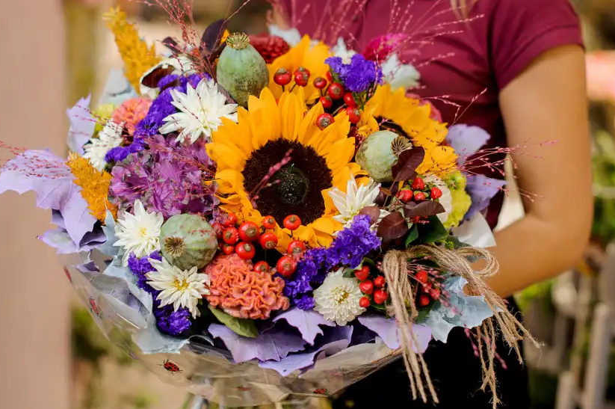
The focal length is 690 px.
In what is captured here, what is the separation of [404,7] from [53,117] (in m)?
1.03

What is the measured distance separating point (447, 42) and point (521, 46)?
0.11m

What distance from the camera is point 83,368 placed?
2088 millimetres

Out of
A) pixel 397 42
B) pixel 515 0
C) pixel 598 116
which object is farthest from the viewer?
pixel 598 116

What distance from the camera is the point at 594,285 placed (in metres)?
1.98

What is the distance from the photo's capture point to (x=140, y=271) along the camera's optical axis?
26.2 inches

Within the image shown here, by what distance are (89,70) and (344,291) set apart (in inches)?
61.6

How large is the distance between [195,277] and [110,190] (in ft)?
0.46

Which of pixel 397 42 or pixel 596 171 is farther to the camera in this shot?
pixel 596 171

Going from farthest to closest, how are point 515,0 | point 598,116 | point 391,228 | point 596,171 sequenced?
point 598,116
point 596,171
point 515,0
point 391,228

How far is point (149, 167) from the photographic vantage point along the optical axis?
691 mm

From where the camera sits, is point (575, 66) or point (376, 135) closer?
point (376, 135)

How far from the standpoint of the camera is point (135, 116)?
2.47 feet

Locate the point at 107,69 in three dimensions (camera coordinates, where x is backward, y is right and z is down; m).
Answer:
(-2.35, -0.69, -0.46)

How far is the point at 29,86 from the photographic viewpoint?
4.93 ft

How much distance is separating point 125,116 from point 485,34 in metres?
0.54

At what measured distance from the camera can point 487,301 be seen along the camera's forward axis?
2.19 ft

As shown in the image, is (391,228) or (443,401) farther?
(443,401)

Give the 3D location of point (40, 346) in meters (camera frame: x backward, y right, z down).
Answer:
(-1.69, -0.65, 0.35)

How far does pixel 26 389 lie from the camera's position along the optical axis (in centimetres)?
156

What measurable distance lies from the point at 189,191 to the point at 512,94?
516mm

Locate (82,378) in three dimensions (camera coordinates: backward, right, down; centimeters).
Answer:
(-209, -68, 53)

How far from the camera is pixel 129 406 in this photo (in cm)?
229
